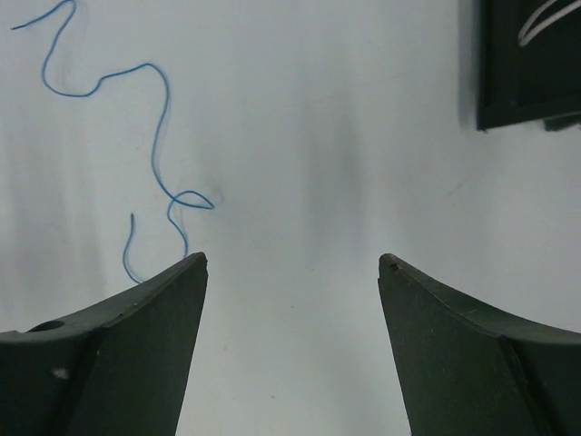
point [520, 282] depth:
27 centimeters
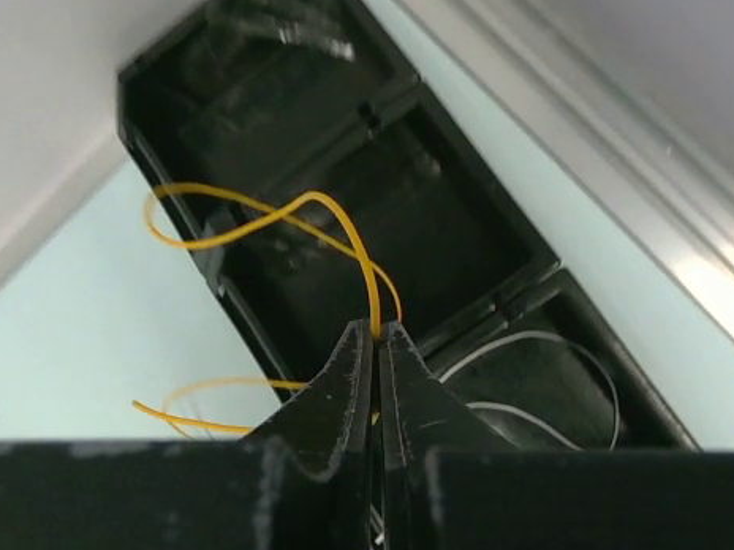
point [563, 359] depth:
37 centimeters
